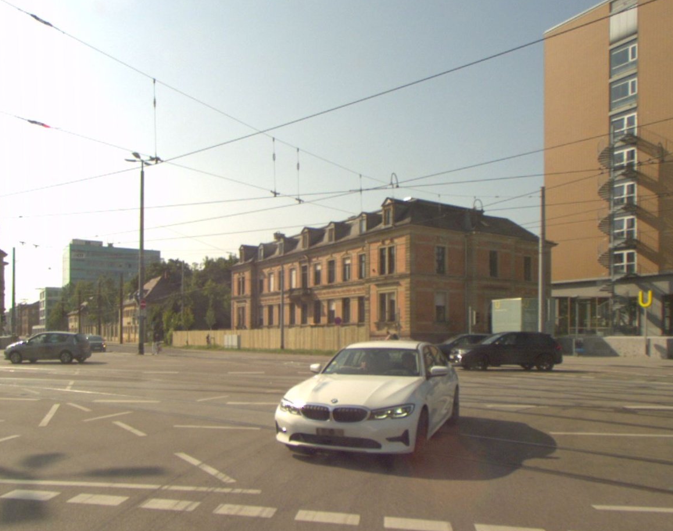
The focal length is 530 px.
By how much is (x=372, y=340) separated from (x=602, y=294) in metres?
29.1

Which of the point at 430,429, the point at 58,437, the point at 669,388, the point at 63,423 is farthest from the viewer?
the point at 669,388

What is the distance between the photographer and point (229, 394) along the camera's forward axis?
13781 millimetres

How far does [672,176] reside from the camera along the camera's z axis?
5827 cm

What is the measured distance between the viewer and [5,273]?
2923 inches

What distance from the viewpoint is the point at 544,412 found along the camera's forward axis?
12010 mm

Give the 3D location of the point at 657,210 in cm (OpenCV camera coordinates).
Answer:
(3193, -509, 5885)

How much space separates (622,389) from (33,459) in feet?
54.3

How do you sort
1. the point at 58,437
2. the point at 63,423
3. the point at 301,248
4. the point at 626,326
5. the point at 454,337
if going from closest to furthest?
the point at 58,437 → the point at 63,423 → the point at 454,337 → the point at 626,326 → the point at 301,248

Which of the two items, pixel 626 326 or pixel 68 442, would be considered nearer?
pixel 68 442

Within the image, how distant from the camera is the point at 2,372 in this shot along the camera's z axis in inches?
798

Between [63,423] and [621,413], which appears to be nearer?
[63,423]

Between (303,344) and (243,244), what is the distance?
25658 millimetres

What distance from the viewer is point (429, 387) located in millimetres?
7786

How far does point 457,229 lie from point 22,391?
4120 centimetres

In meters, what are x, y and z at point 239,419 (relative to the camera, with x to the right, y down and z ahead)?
(-1.91, 2.98, 9.78)

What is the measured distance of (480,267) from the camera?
5054cm

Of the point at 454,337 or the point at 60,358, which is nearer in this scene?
the point at 60,358

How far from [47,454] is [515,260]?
51285 millimetres

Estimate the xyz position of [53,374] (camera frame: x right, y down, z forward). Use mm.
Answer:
(-11476, 4341, 19777)

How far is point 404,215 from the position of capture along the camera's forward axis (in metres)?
49.3

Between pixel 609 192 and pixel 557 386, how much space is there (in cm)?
5227

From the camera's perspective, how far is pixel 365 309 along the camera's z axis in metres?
52.8
